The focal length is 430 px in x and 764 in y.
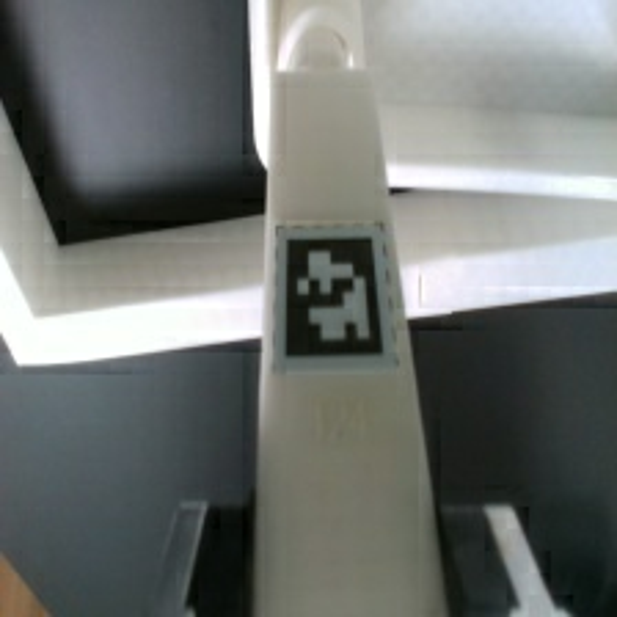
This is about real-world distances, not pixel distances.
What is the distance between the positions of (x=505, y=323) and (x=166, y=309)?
0.190 meters

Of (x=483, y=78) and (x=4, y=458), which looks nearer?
(x=483, y=78)

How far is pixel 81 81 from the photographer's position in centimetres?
19.4

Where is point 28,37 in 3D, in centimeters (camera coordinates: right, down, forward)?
(-12.1, -6.4, 18.6)

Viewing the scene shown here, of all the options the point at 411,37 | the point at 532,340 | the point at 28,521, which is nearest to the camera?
the point at 411,37

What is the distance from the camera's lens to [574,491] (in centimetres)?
33.1

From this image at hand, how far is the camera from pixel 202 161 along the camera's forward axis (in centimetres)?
21.1

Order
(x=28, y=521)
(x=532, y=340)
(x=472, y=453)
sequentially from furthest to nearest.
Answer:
(x=28, y=521)
(x=472, y=453)
(x=532, y=340)

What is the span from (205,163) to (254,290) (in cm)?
4.4

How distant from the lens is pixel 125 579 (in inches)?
15.58

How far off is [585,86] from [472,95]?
0.160 ft

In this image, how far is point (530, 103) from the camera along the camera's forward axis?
7.57 inches

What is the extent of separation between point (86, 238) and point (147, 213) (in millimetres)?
36

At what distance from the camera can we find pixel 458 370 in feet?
0.898

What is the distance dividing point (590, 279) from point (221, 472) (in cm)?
24.3

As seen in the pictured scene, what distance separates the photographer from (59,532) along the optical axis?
36.1cm

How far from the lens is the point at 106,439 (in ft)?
1.009

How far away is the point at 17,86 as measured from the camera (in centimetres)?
19.5

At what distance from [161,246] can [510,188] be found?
165 mm

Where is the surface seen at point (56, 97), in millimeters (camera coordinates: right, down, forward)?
(-116, -52, 198)

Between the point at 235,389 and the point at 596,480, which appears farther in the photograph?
the point at 596,480

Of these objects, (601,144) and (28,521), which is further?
(28,521)

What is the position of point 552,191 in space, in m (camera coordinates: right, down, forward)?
(0.098, -0.026, 0.180)
